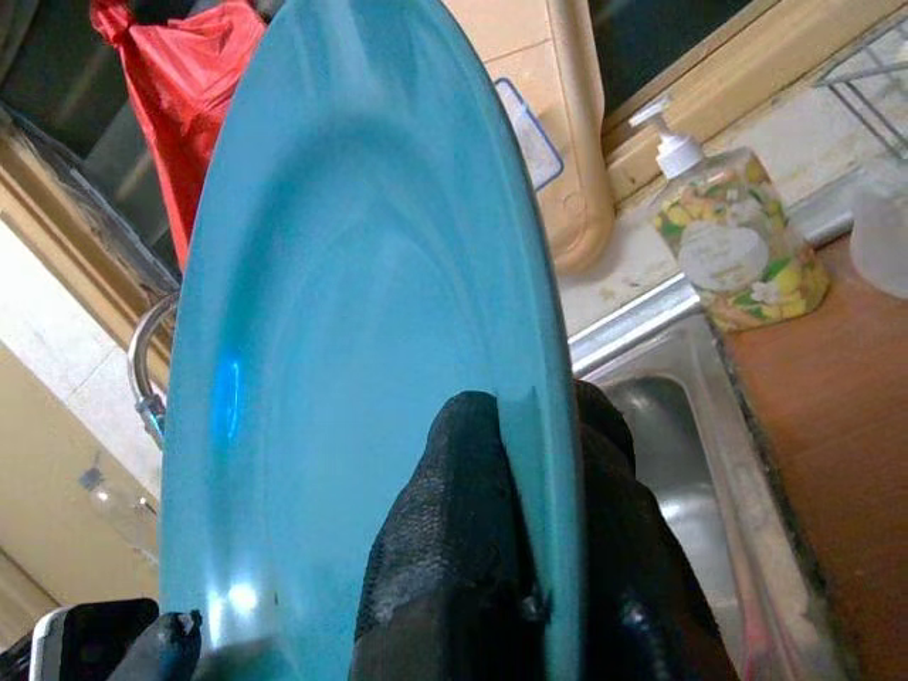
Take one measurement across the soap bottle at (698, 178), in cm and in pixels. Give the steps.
Actual size ≈ 17.6 cm
Edge pixels: (653, 102), (782, 319)
Size in pixels = √((782 - 653)² + (319 - 102)²) = 252 px
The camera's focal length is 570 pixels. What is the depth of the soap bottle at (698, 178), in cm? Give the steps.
Depth = focal length × actual size / size in pixels = 570 × 17.6 / 252 = 39.8 cm
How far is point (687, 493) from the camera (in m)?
0.504
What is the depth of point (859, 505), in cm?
25.4
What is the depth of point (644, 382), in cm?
47.2
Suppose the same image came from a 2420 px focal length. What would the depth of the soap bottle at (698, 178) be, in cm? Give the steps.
Depth = focal length × actual size / size in pixels = 2420 × 17.6 / 252 = 169.0 cm
